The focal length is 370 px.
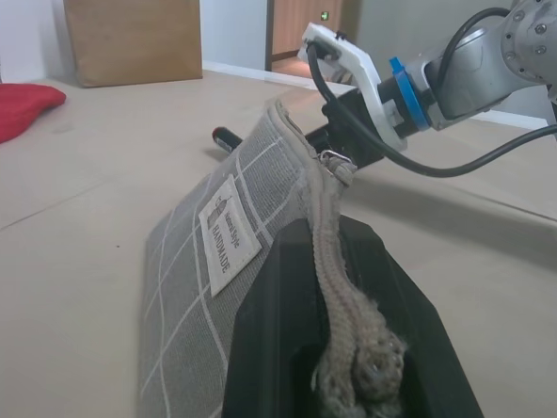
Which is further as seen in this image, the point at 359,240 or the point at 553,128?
the point at 553,128

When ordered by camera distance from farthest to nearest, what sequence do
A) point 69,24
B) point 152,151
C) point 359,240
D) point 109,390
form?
1. point 69,24
2. point 152,151
3. point 109,390
4. point 359,240

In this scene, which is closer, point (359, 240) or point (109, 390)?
point (359, 240)

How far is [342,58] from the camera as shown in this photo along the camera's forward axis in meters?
0.267

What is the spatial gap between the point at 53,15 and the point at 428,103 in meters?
0.677

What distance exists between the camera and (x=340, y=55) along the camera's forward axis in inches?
10.51

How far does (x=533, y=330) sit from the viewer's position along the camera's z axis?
196mm

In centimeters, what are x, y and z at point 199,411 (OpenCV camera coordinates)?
(-2.4, 6.3, 11.4)

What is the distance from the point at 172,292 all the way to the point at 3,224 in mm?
179

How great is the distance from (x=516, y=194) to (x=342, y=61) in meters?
0.216

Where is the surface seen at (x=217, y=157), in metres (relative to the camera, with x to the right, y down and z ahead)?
(-0.062, -0.053, 0.383)

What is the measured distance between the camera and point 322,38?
0.261m

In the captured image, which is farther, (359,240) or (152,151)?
(152,151)

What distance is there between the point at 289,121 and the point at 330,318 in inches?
4.09

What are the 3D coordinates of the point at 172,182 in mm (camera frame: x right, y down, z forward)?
(-93, -24, 330)

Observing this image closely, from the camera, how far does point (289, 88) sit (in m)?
0.723

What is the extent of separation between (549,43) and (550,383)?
0.623 ft

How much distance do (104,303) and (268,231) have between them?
12.8 cm

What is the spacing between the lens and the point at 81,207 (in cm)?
28.7

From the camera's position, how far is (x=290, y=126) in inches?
5.75

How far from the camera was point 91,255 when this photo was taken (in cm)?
23.6

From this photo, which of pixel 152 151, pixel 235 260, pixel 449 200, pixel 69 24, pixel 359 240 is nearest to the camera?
pixel 359 240

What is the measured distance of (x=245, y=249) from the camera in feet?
0.417
